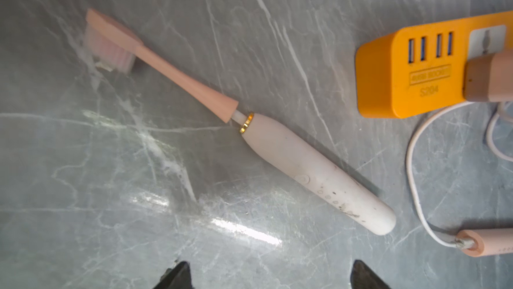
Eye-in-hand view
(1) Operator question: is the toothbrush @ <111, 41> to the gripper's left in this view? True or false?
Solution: True
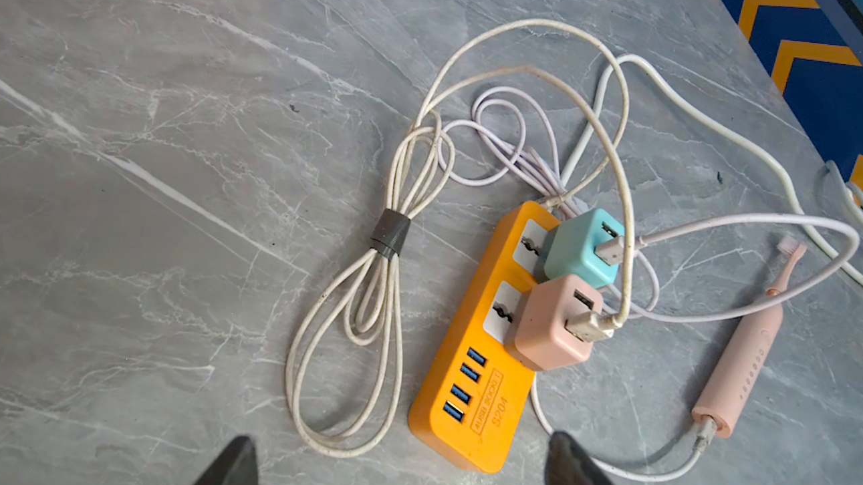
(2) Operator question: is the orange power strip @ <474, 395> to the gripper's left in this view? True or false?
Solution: False
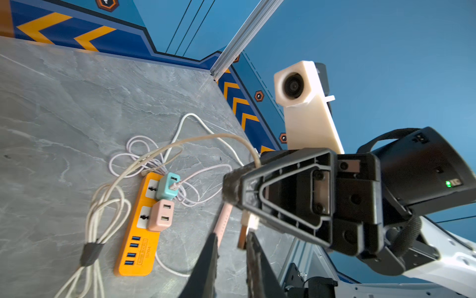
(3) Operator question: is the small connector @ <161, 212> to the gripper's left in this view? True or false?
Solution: True
